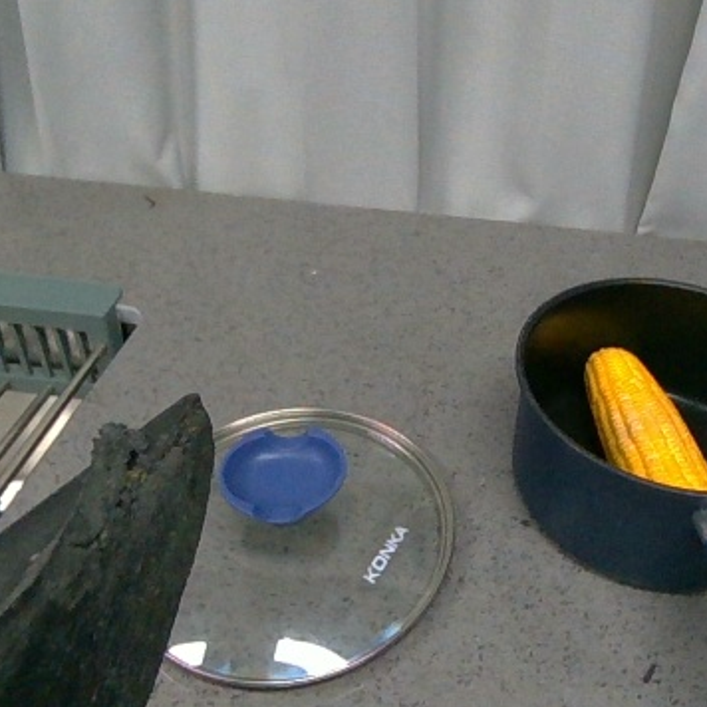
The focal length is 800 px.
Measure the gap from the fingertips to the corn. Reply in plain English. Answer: 332 mm.
